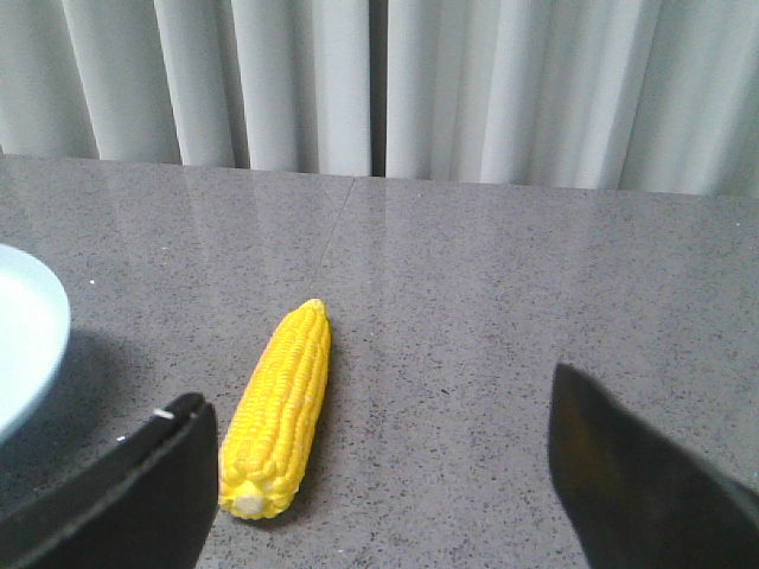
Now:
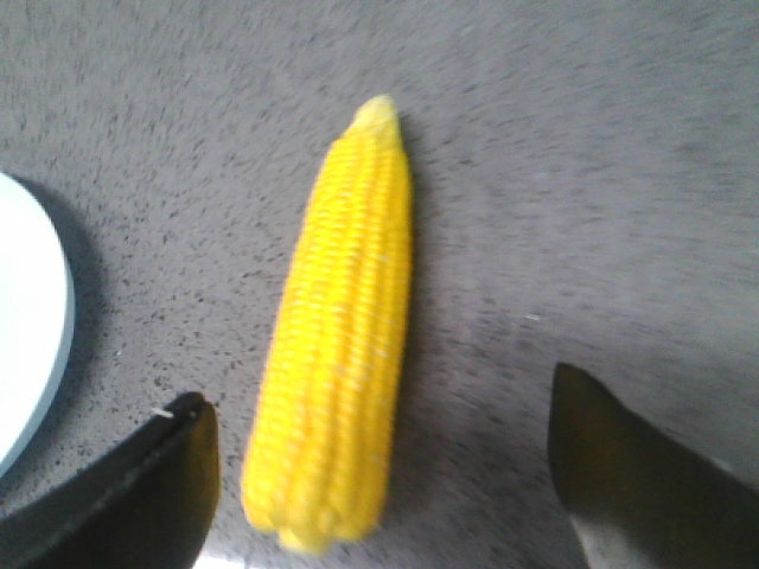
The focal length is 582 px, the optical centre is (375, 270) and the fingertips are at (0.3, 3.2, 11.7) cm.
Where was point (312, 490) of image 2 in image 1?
[262, 449]
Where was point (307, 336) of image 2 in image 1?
[265, 384]
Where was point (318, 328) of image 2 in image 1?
[272, 380]
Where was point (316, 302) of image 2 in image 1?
[272, 370]
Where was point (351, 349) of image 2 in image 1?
[291, 391]
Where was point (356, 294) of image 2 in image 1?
[296, 369]
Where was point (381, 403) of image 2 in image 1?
[307, 422]
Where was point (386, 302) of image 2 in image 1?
[313, 378]
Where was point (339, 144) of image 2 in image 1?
[291, 313]
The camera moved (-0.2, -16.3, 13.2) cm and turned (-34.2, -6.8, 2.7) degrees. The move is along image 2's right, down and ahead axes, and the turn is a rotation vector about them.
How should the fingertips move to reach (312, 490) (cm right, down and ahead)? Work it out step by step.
Same point in image 1: (262, 449)
Lens distortion: small
With the camera's turn undone = (262, 449) rotated by (34.2, 6.8, -2.7) degrees = (335, 94)
Shift in y = 94 - 490 = -396 px
Pixels from centre = 94 - 270 = -176 px
Depth = (focal length * move down - pixels from centre * move ahead) / shift = (582 * (-16.3) - (-176) * 13.2) / (-396) = (-9486.6 - (-2323.2)) / (-396) = -7163.4 / (-396) = 18.1 cm
Right of the camera = (x - centre x) * depth / focal length = (312 - 375) * 18.1 / 582 = -2.0 cm
Down from the camera = (y - centre y) * depth / focal length = (490 - 270) * 18.1 / 582 = 6.8 cm
From the fingertips = (right, down, depth) - fingertips = (-2.0, 6.8, 18.1) - (0.3, 3.2, 11.7) = (-2.3, 3.6, 6.4) cm
Between the fingers? no
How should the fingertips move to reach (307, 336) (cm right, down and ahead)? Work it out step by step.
Same point in image 1: (265, 384)
Lens distortion: small
With the camera's turn undone = (265, 384) rotated by (34.2, 6.8, -2.7) degrees = (330, 26)
Shift in y = 26 - 336 = -310 px
Pixels from centre = 26 - 270 = -244 px
Depth = (focal length * move down - pixels from centre * move ahead) / shift = (582 * (-16.3) - (-244) * 13.2) / (-310) = (-9486.6 - (-3220.8)) / (-310) = -6265.8 / (-310) = 20.2 cm
Right of the camera = (x - centre x) * depth / focal length = (307 - 375) * 20.2 / 582 = -2.4 cm
Down from the camera = (y - centre y) * depth / focal length = (336 - 270) * 20.2 / 582 = 2.3 cm
From the fingertips = (right, down, depth) - fingertips = (-2.4, 2.3, 20.2) - (0.3, 3.2, 11.7) = (-2.7, -0.9, 8.5) cm
Between the fingers? no
